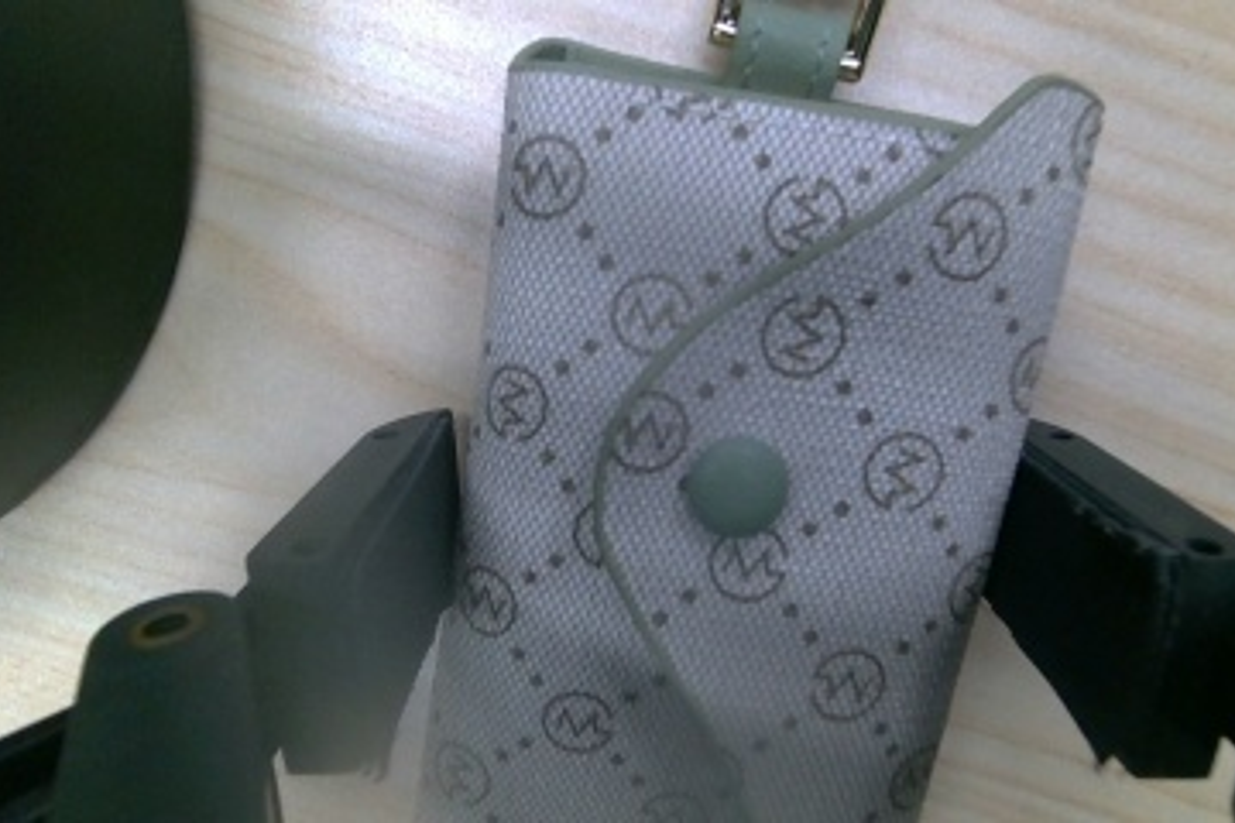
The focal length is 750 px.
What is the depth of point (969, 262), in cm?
7.3
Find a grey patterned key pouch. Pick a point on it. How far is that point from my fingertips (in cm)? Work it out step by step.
Where the fingertips would meet: at (702, 454), depth ≈ 11.2 cm
Grey patterned key pouch: at (783, 252), depth ≈ 7.3 cm
Ahead = object depth − fingertip depth = 7.3 − 11.2 = -3.9 cm
Right of the fingertips ≈ 0.5 cm
Down from the fingertips ≈ -2.2 cm
Straight-line distance = √(ahead² + right² + down²) = √((-3.9)² + 0.5² + (-2.2)²) = 4.5 cm
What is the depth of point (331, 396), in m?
0.103
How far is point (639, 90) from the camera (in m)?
0.076
